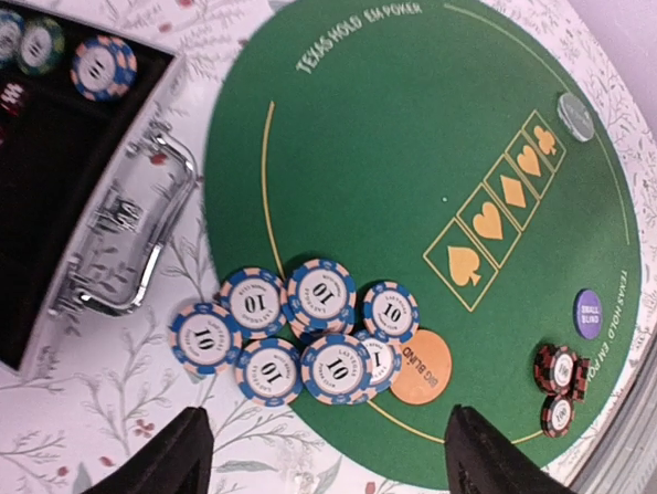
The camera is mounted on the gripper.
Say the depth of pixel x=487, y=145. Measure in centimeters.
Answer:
29.3 cm
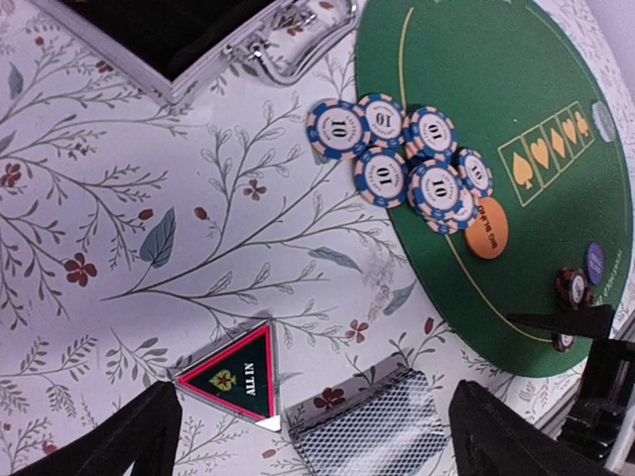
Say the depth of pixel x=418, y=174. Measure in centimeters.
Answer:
20.4 cm
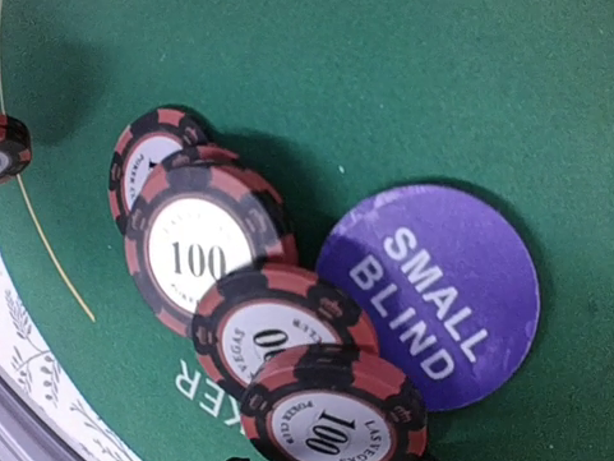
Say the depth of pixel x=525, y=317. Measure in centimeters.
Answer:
7.3 cm
